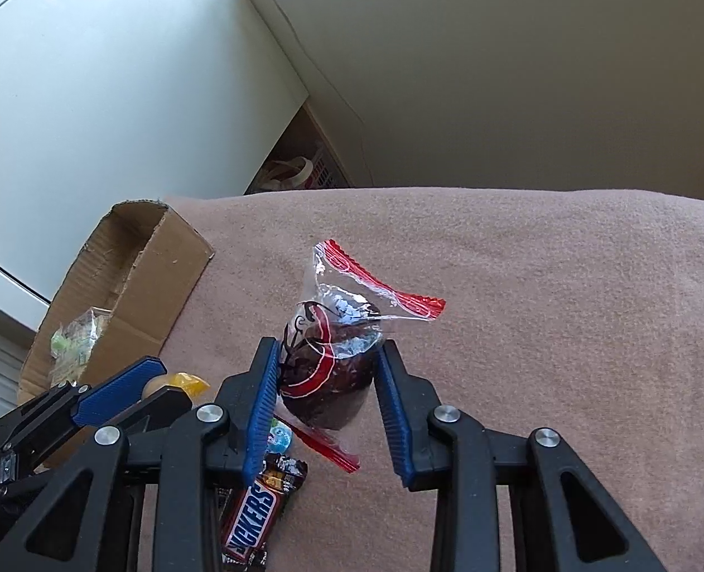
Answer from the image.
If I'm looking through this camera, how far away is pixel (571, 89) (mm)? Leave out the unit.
411
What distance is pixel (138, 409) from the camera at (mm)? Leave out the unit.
112
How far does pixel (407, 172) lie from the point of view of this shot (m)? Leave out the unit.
0.734
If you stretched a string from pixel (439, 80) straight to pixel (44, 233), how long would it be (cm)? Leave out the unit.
63.5
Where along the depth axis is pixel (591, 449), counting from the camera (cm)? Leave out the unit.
11.6
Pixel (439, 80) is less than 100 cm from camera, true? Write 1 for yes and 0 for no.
1
